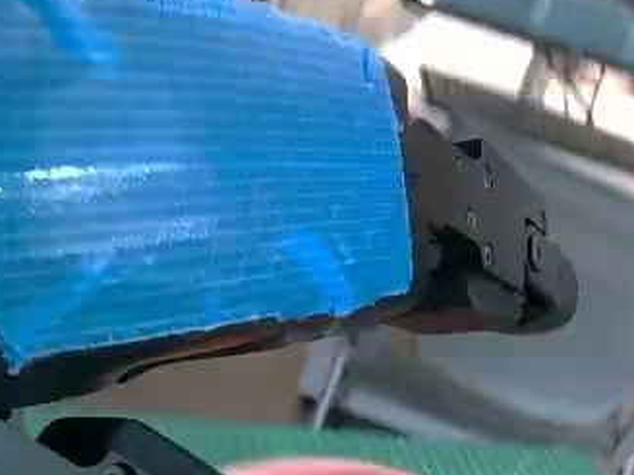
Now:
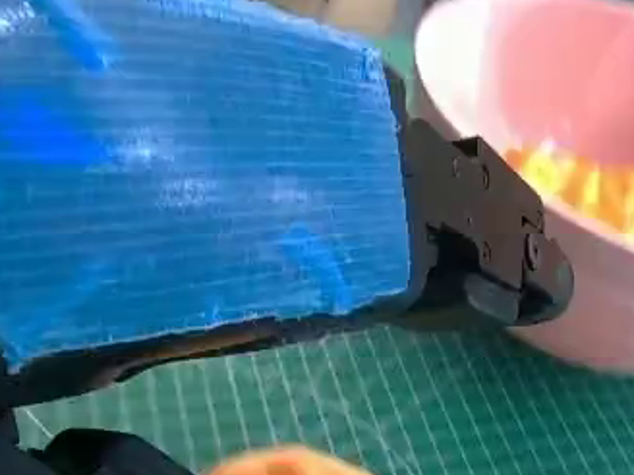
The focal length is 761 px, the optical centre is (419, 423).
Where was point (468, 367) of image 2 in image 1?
out of view
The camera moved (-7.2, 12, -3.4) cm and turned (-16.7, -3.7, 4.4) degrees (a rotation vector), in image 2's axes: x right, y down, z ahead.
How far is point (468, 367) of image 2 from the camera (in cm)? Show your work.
Match in image 1: out of view, so can't triangulate
Estimated depth ≈ 31.0 cm
